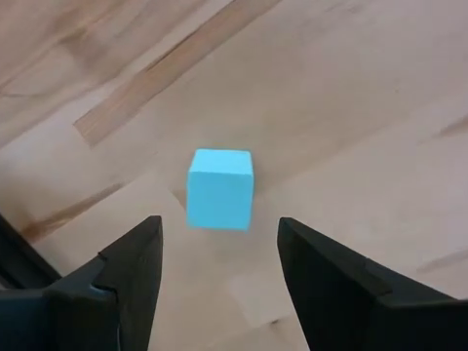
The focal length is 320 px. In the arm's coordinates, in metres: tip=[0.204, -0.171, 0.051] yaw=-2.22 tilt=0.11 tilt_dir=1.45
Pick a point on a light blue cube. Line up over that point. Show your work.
Light blue cube: at (220, 178)
Where the gripper would land: (230, 189)
Offset right in the image ≈ -0.004 m
Offset up in the image ≈ 0.004 m
Image right, in the arm's axes = (cos(yaw), sin(yaw)) = (cos(-2.22), sin(-2.22)) = (-0.605, -0.797)
Image up, in the arm's axes = (-sin(yaw), cos(yaw)) = (0.797, -0.605)
Move = offset right × image right + offset up × image up = -0.004 × (-0.605, -0.797) + 0.004 × (0.797, -0.605) = (0.006, 0.001) m
New position = tip + move = (0.204, -0.171) + (0.006, 0.001) = (0.210, -0.170) m
Distance to move = √(0.006² + 0.001²) = 0.006 m
Already lined up (within 0.02 m)? 0.006 < 0.02, so yes
